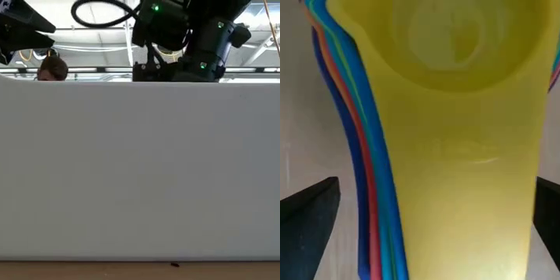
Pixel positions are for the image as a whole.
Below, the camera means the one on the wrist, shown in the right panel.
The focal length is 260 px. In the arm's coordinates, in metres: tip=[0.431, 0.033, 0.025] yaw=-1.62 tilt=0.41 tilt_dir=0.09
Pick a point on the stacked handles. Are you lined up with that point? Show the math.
Stacked handles: pixel (460, 212)
Going straight down, the gripper lands at: (430, 186)
Error right in the picture ≈ 0.007 m
Error up in the picture ≈ -0.003 m
Picture right, in the arm's axes = (cos(yaw), sin(yaw)) = (cos(-1.62), sin(-1.62)) = (-0.049, -0.999)
Picture up, in the arm's axes = (-sin(yaw), cos(yaw)) = (0.999, -0.049)
Move = error right × picture right + error up × picture up = 0.007 × (-0.049, -0.999) + (-0.003) × (0.999, -0.049) = (-0.003, -0.007) m
Target = tip + move = (0.431, 0.033) + (-0.003, -0.007) = (0.428, 0.026) m
Distance to move = √((-0.003)² + (-0.007)²) = 0.008 m
Lined up (within 0.02 m)? 0.008 < 0.02, so yes
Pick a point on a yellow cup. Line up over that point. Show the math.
Yellow cup: pixel (468, 47)
Going straight down, the gripper lands at: (430, 186)
Error right in the picture ≈ 0.009 m
Error up in the picture ≈ 0.044 m
Picture right, in the arm's axes = (cos(yaw), sin(yaw)) = (cos(-1.62), sin(-1.62)) = (-0.049, -0.999)
Picture up, in the arm's axes = (-sin(yaw), cos(yaw)) = (0.999, -0.049)
Move = error right × picture right + error up × picture up = 0.009 × (-0.049, -0.999) + 0.044 × (0.999, -0.049) = (0.044, -0.011) m
Target = tip + move = (0.431, 0.033) + (0.044, -0.011) = (0.475, 0.022) m
Distance to move = √(0.044² + (-0.011)²) = 0.045 m
Lined up to begin with (within 0.02 m)? 0.045 ≥ 0.02, so no
